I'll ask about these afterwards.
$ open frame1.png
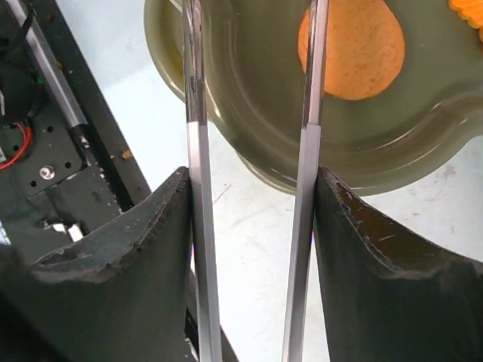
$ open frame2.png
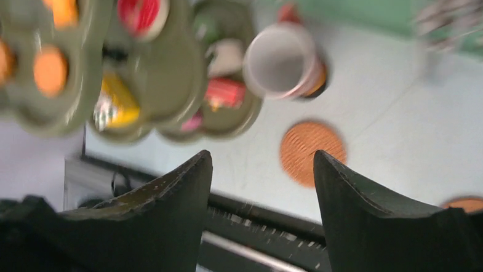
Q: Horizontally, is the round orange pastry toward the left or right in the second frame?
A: left
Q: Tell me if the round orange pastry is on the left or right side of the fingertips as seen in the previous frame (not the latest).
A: right
